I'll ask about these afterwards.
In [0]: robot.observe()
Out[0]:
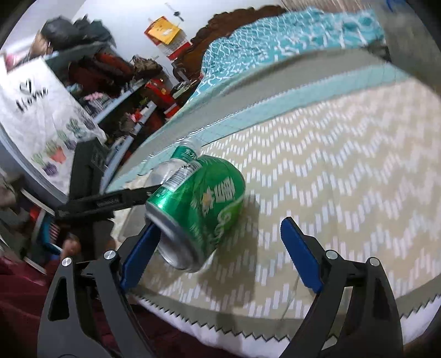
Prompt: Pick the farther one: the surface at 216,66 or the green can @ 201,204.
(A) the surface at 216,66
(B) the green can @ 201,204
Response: A

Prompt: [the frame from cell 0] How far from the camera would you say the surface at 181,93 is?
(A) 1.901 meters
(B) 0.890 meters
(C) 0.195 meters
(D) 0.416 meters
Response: A

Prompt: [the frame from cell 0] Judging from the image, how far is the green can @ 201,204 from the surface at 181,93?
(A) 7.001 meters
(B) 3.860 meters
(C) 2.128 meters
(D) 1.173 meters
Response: C

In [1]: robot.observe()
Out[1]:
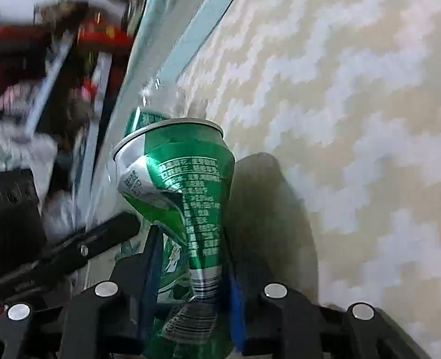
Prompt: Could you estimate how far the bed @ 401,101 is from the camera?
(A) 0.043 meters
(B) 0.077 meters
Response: B

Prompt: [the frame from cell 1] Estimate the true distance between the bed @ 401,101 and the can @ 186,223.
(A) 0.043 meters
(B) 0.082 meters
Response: B

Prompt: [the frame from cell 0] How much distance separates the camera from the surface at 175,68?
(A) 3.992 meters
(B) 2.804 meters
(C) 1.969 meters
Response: C

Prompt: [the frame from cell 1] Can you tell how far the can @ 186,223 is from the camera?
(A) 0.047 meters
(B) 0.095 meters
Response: B

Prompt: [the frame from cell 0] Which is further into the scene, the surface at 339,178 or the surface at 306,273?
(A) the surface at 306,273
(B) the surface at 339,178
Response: B

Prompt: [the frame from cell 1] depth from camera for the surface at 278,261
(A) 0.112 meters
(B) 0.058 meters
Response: A

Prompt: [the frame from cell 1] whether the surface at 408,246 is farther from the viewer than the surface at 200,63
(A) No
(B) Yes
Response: A

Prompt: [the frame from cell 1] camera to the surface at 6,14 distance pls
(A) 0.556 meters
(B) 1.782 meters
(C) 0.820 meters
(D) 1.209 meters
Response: B

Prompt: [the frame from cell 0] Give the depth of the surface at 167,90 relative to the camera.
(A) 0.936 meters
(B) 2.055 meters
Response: B

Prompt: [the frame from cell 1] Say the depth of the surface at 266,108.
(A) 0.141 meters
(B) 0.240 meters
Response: A

